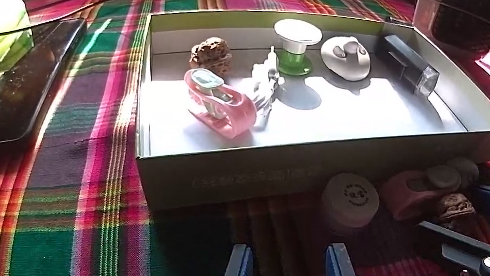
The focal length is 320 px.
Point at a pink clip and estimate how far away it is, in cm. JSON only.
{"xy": [217, 106], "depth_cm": 16.5}
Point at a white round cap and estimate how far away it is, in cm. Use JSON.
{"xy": [350, 197], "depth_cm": 14.5}
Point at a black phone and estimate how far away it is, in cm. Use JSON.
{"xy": [22, 80], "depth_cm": 16.5}
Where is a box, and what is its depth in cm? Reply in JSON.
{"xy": [327, 127], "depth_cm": 20.0}
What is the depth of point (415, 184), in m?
0.157
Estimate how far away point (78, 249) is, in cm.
12.0
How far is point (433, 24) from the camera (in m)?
0.310
